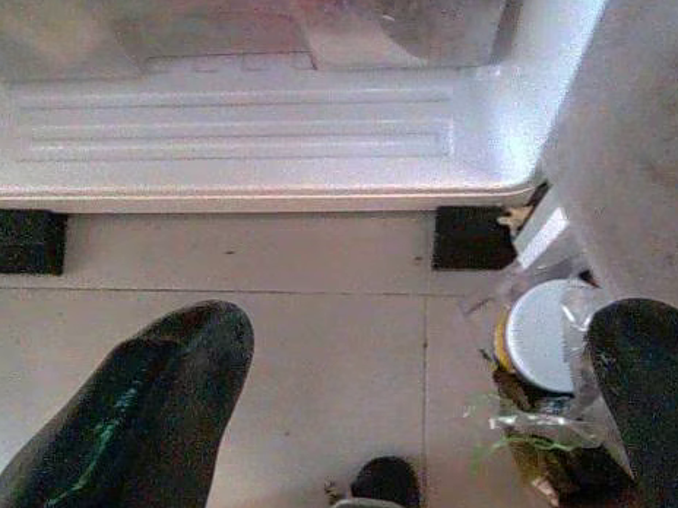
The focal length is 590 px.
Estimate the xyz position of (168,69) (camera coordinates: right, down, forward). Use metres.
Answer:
(-0.167, -0.181, 0.594)

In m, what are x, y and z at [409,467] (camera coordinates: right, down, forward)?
(0.071, 0.215, 0.580)

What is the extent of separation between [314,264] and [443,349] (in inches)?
6.45

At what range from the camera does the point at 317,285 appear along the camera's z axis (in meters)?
0.632

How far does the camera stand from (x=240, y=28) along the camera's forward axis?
53.4 cm

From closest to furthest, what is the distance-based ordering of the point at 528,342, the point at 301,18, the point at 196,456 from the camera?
the point at 196,456 → the point at 528,342 → the point at 301,18

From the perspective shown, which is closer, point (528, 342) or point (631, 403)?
point (631, 403)

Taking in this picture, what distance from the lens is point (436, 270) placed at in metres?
0.614

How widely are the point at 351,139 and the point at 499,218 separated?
164mm

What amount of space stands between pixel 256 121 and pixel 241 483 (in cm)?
36.8

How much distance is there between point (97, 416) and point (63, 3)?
0.538m

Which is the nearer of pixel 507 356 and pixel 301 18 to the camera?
pixel 507 356

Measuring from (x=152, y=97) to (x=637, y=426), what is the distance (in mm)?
589

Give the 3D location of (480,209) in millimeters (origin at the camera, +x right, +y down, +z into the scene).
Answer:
(142, -44, 588)

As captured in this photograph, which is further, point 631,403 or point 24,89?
point 24,89

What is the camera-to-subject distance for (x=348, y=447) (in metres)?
0.605

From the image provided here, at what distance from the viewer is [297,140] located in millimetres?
574

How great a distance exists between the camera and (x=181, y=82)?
593 mm

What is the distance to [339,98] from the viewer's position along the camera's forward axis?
0.572 m

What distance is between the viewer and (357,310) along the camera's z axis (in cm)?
62.6

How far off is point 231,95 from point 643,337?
1.799ft

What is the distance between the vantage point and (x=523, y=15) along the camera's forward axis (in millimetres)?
470

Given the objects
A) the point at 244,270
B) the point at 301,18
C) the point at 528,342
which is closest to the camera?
the point at 528,342
